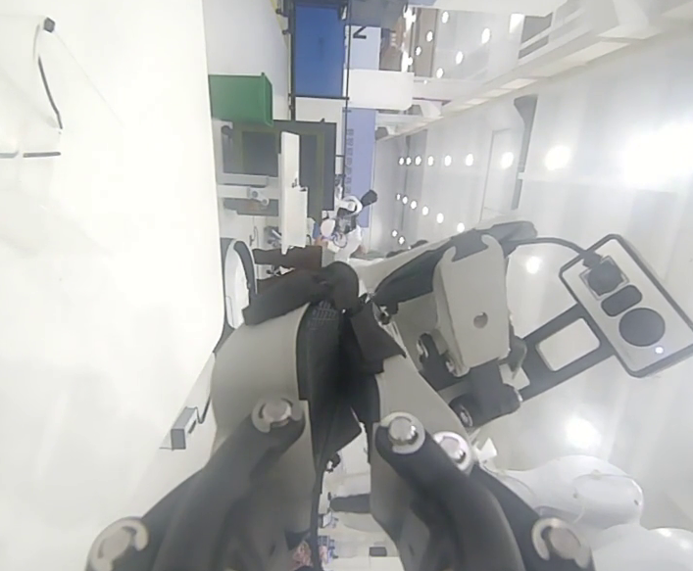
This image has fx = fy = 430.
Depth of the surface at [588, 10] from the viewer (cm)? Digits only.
516.4
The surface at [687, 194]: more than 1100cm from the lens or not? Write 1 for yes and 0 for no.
0
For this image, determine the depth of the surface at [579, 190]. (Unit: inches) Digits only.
218.3
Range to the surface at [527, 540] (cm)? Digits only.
7.1
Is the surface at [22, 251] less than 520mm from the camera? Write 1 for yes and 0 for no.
1
